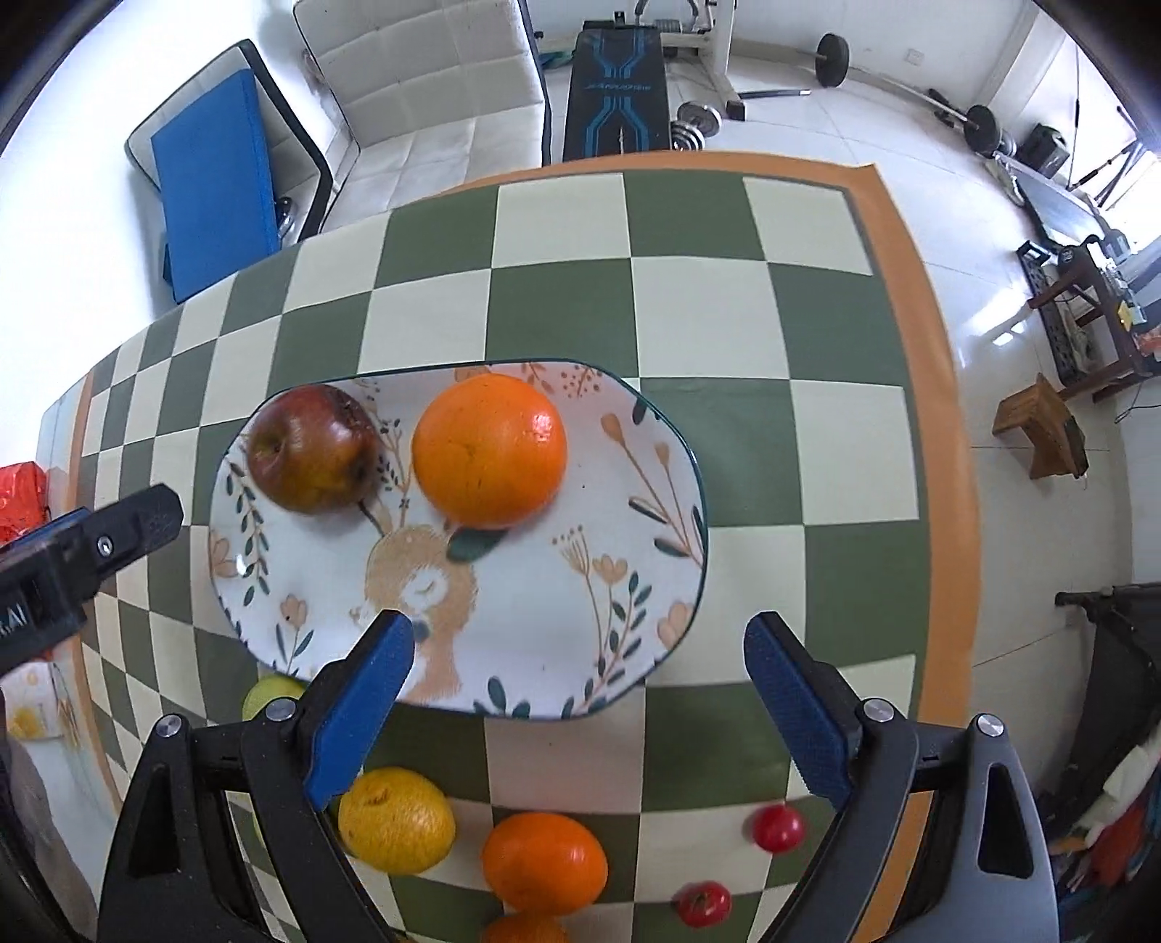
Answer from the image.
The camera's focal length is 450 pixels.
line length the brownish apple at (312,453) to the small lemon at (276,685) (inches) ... 5
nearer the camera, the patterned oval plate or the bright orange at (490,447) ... bright orange
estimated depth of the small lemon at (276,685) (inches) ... 7
